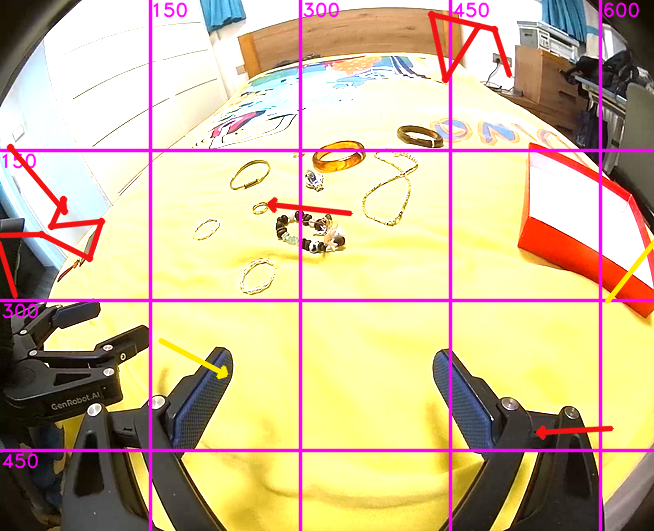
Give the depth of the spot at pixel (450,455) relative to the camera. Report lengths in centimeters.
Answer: 10.3 centimeters
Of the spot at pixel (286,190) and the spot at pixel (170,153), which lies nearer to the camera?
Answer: The spot at pixel (286,190)
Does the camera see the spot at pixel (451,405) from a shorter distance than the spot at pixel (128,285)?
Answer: Yes
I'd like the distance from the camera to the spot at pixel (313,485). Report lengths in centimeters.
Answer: 10.7 centimeters
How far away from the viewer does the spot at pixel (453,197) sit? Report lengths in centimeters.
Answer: 23.9 centimeters
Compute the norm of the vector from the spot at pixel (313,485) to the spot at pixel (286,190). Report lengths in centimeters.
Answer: 30.5 centimeters
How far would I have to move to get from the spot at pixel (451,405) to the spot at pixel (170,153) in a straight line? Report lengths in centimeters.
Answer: 97.5 centimeters
